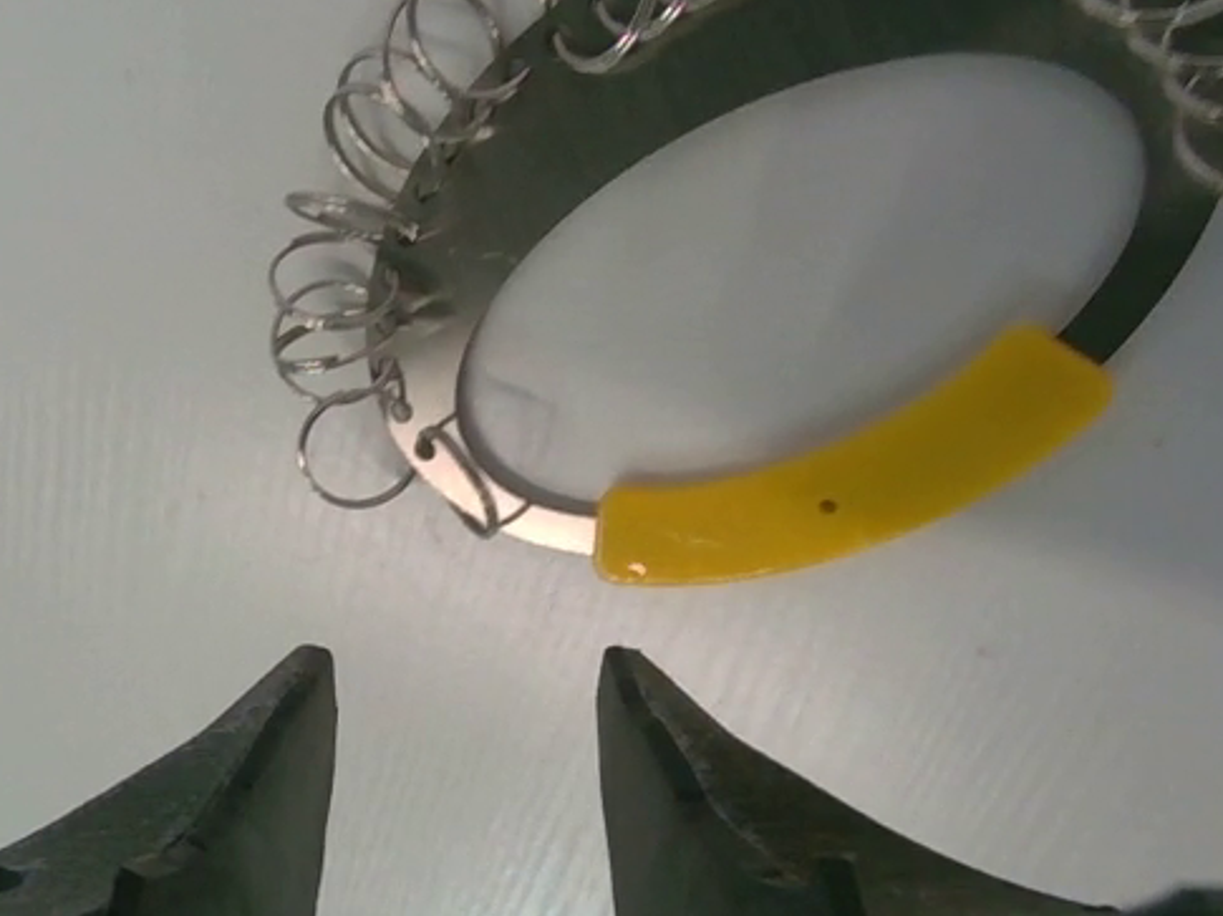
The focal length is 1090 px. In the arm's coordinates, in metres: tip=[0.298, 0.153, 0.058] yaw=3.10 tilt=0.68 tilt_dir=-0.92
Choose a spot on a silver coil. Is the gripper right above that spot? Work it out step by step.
Silver coil: at (1204, 74)
Going straight down, the gripper lands at: (586, 553)
Offset right in the image: about 0.076 m
Offset up in the image: about 0.075 m
Image right, in the arm's axes = (cos(yaw), sin(yaw)) = (cos(3.10), sin(3.10)) = (-0.999, 0.042)
Image up, in the arm's axes = (-sin(yaw), cos(yaw)) = (-0.042, -0.999)
Move = offset right * image right + offset up * image up = 0.076 * (-0.999, 0.042) + 0.075 * (-0.042, -0.999) = (-0.079, -0.072) m
New position = tip + move = (0.298, 0.153) + (-0.079, -0.072) = (0.219, 0.081) m
Length of the move = sqrt((-0.079)^2 + (-0.072)^2) = 0.107 m
Lined up (within 0.02 m)? 0.107 >= 0.02, so no
